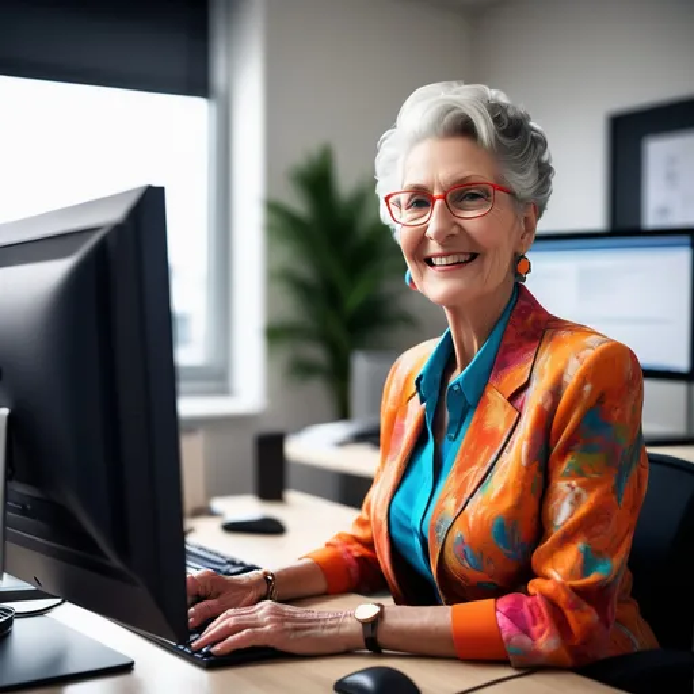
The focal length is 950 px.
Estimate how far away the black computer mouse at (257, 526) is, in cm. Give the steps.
Endpoints: (221, 524), (285, 526)
Actual size ≈ 12.6 cm
Size in pixels = √((285 − 221)² + (526 − 524)²) = 64 px
Depth = focal length × actual size ÷ size in pixels = 950 × 12.6 ÷ 64 = 187.0 cm
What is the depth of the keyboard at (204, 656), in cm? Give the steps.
Endpoints: (185, 542), (280, 656)
Actual size ≈ 17.2 cm
Size in pixels = √((280 − 185)² + (656 − 542)²) = 148 px
Depth = focal length × actual size ÷ size in pixels = 950 × 17.2 ÷ 148 = 110.4 cm
